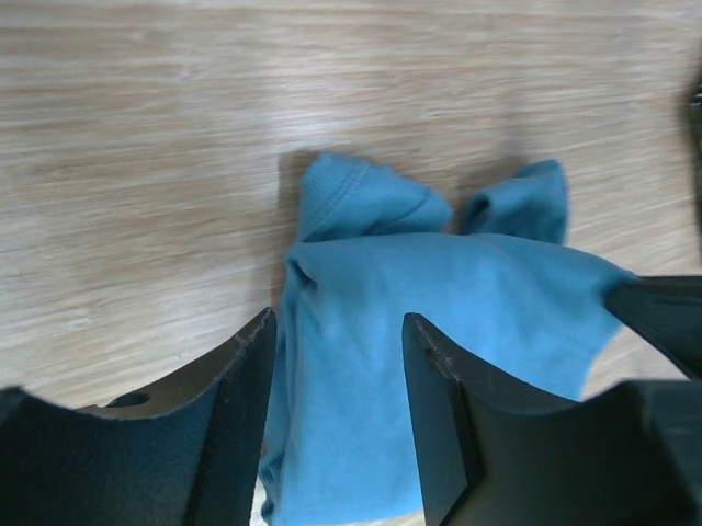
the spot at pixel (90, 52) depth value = 134 millimeters
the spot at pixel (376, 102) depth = 184 millimeters
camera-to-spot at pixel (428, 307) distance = 169 millimeters
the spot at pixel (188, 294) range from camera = 175 millimeters
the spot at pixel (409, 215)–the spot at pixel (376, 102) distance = 51 millimeters
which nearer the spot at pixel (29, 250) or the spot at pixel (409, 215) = the spot at pixel (29, 250)
